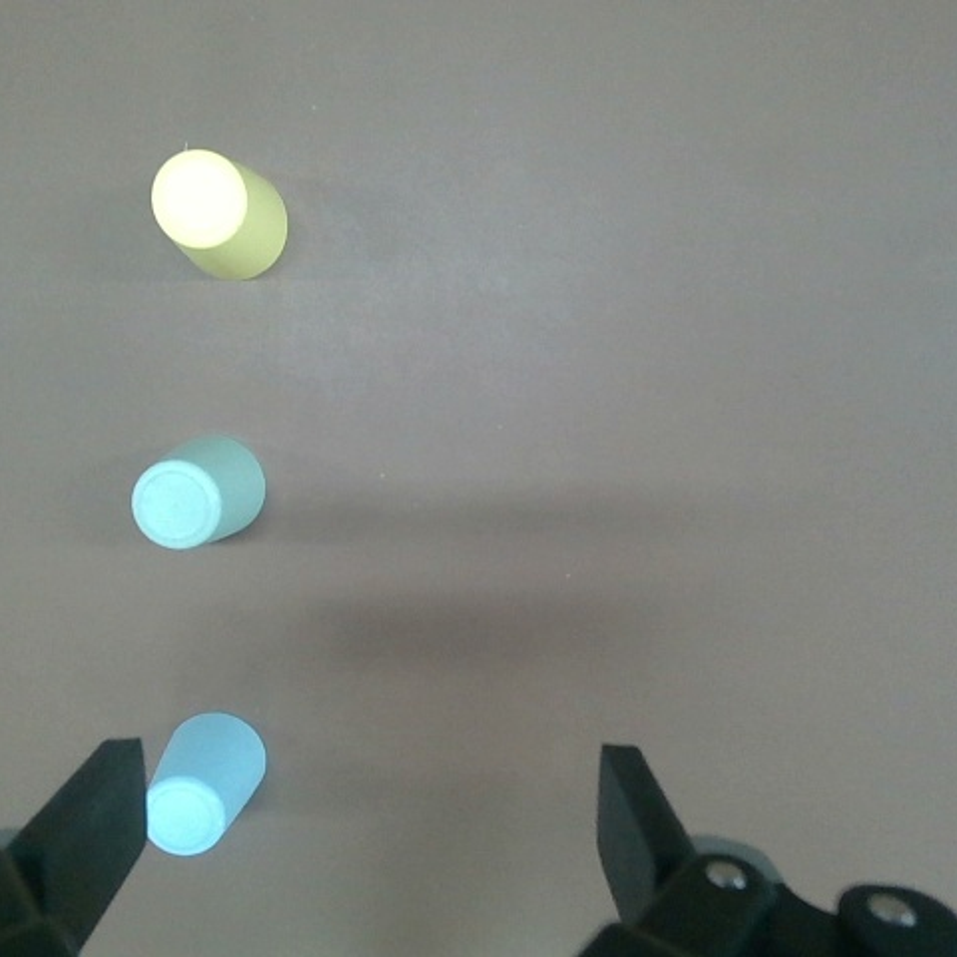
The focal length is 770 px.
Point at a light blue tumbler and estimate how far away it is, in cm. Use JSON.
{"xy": [212, 766], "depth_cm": 52.4}
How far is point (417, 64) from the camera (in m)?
0.517
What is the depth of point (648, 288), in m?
0.538
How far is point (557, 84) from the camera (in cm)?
51.9
